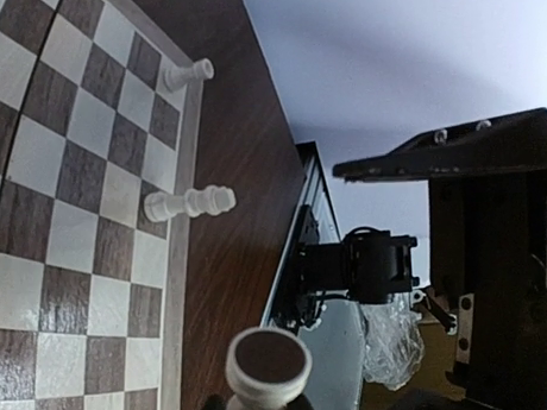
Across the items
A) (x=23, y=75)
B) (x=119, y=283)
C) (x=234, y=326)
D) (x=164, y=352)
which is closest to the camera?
(x=23, y=75)

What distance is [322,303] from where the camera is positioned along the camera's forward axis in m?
0.577

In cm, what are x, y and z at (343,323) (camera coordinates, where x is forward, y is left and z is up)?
(73.6, -13.4, -22.7)

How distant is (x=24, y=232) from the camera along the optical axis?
14.8 centimetres

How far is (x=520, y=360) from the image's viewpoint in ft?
0.419

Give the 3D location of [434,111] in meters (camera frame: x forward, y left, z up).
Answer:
(0.574, -0.249, 0.144)

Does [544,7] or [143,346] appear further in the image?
[544,7]

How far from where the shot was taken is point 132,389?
19.6cm

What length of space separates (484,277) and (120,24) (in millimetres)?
239

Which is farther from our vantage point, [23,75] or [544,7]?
[544,7]

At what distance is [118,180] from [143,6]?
158 millimetres

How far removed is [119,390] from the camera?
0.187 metres

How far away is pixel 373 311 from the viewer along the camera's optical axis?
94.4 centimetres

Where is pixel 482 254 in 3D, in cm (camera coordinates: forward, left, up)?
(15.5, -9.0, -2.1)

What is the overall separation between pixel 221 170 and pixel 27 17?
0.238 metres

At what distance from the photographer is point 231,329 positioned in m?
0.357

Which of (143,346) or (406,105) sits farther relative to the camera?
(406,105)

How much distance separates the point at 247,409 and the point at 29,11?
191 millimetres

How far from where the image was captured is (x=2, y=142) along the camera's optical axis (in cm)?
14.0

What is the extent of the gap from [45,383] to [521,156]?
20.5 centimetres

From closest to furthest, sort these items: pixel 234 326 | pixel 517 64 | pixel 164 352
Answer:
pixel 164 352, pixel 234 326, pixel 517 64

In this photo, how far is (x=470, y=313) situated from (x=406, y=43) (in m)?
0.448

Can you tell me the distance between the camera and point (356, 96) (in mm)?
583
